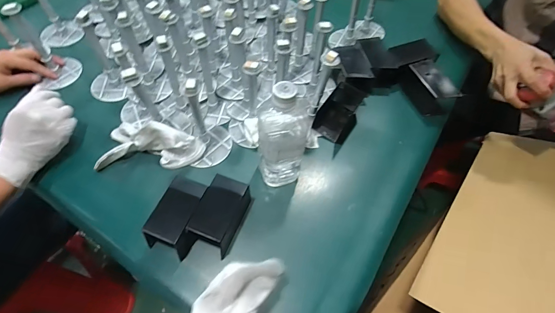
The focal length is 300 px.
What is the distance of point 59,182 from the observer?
0.518 metres

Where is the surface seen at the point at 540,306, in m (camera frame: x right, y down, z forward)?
(0.412, 0.235, 0.474)

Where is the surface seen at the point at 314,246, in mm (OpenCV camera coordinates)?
(57, 137, 461)

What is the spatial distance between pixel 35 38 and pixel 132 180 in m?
0.351

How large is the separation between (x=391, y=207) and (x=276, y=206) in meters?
0.193

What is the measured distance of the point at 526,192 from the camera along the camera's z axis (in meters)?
0.608

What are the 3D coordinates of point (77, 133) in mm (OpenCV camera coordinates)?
(-374, -42, 565)

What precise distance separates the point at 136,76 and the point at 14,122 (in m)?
0.222

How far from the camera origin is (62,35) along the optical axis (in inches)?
28.46

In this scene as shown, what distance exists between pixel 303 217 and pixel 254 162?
0.131 meters

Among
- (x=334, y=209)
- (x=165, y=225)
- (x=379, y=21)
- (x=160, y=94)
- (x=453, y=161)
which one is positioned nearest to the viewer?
(x=165, y=225)

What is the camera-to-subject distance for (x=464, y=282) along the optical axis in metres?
0.539

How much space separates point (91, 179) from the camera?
1.694ft

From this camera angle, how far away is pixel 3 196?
0.459 meters

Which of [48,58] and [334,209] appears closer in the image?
[334,209]

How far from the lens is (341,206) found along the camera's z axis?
0.498 meters

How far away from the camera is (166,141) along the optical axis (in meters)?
0.508

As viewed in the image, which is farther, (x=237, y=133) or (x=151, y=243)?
(x=237, y=133)

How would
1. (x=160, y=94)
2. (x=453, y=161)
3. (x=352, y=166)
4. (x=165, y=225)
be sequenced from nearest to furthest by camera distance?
(x=165, y=225)
(x=352, y=166)
(x=160, y=94)
(x=453, y=161)

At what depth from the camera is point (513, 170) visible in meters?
0.649

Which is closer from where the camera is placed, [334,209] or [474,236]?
[334,209]

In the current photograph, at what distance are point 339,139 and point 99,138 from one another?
447 mm

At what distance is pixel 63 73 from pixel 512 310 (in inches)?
37.51
